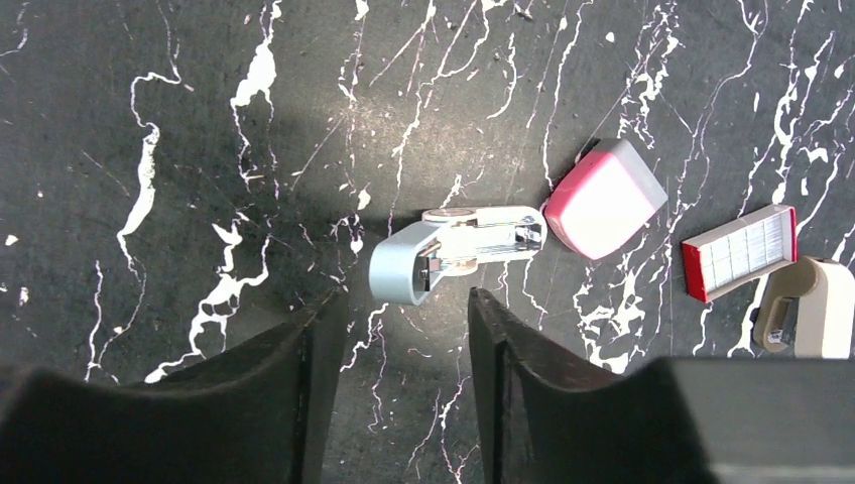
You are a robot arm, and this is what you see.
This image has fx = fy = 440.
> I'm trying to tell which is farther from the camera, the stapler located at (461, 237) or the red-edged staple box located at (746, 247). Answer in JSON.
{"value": "red-edged staple box"}
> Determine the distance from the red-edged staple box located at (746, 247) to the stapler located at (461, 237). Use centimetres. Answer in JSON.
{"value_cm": 18.6}
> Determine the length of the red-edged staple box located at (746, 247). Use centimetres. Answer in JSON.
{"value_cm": 7.2}
